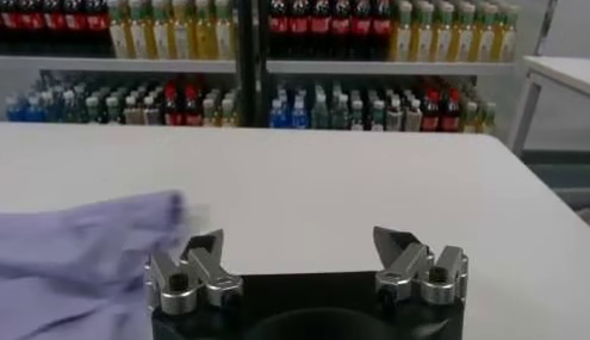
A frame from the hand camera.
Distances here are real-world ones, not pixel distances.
Between pixel <123, 23> and pixel <408, 0>, what's the distance? No need to be exact. Answer in a sentence. Answer: They're about 1.0 m apart.
what is distance of pixel <479, 103> to the camera
No need to be exact. Tell me briefly. Answer: 1.5 m, roughly.
Find the distance between pixel <293, 136> and the camera. No need to be exact. Tell me briefly. Answer: Close to 0.6 m.
Of the two, pixel <473, 82> and pixel <123, 23>, which is closest to the camera? Answer in a sentence. Answer: Pixel <123, 23> sits closer.
Can you tell how far pixel <117, 122> is from the camera? No need to be exact. Tell me briefly. Answer: About 1.5 m from the camera.
